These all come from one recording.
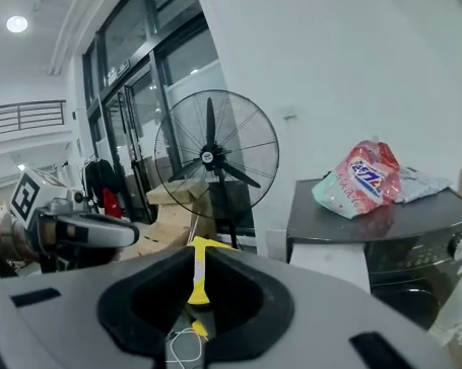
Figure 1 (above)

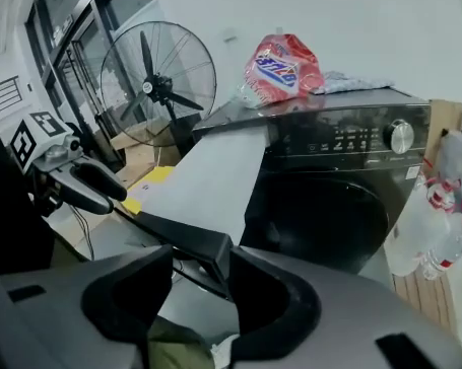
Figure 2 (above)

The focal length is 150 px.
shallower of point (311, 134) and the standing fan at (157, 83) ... point (311, 134)
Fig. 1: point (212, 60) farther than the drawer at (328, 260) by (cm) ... 100
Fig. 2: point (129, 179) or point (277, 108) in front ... point (277, 108)
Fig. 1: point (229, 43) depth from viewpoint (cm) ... 88
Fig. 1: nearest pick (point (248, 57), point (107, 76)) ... point (248, 57)
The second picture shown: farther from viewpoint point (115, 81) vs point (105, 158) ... point (105, 158)
